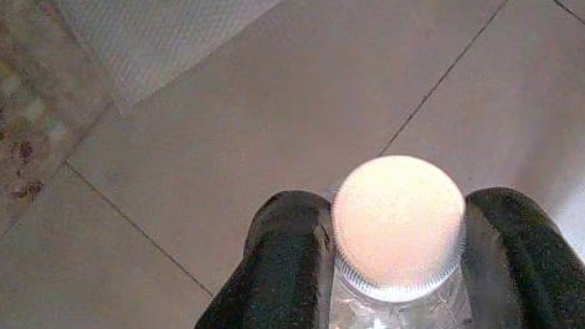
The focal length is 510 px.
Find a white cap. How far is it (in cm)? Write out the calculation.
Location: (399, 207)
Edge pixels: (398, 157), (398, 301)
Size in pixels = 301 − 157 = 144 px
Actual size ≈ 2.8 cm
Depth = focal length × actual size ÷ size in pixels = 510 × 2.8 ÷ 144 = 9.9 cm
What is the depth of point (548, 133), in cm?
63.0
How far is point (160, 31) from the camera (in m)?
0.701
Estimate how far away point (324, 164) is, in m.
0.665
